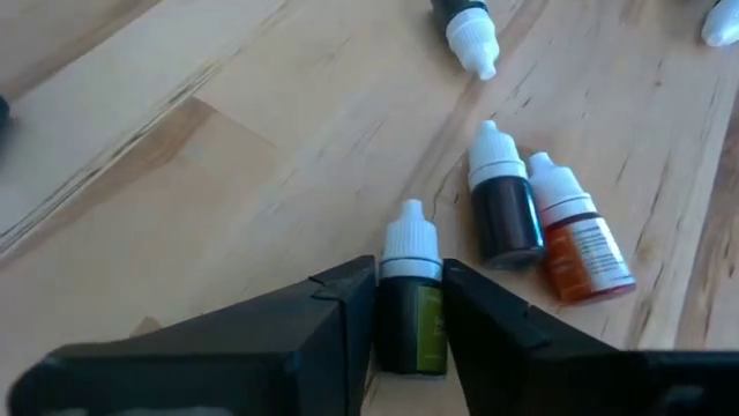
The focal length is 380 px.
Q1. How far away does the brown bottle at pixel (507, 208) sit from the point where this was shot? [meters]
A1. 0.101 meters

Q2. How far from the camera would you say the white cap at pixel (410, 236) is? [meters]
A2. 0.095 meters

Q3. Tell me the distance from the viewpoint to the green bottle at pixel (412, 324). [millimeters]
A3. 86 millimeters

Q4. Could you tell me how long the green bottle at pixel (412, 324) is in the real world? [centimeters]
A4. 4.5 centimeters

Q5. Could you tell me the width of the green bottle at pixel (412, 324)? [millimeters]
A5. 15 millimeters

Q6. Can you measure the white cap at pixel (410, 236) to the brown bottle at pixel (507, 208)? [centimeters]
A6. 2.8 centimeters

